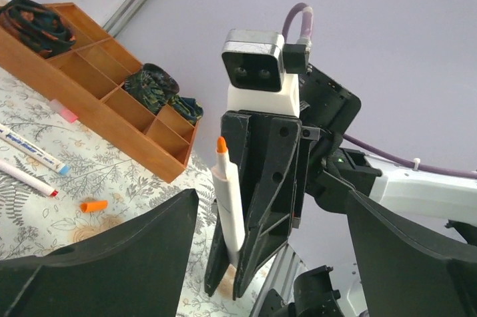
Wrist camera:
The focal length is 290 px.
(1) Where would you grab the orange cap at x=90, y=206, its left or right side, to pull it out toward the nearest side edge of the image?
Solution: left
(2) Measuring in pixels up from the bottom edge of the photo, is the orange cap at x=90, y=206 at a lesser height than the pink cap at x=55, y=105?
Solution: yes
(3) One statement says the pink cap at x=55, y=105 is right of the image centre; another says it is left. Which should be rejected, the first or the second?
Solution: the first
(4) Using the usual image convention with the origin at the top-left corner, which has a greater row index: the pink cap at x=55, y=105 or the orange cap at x=90, y=206?
Solution: the orange cap
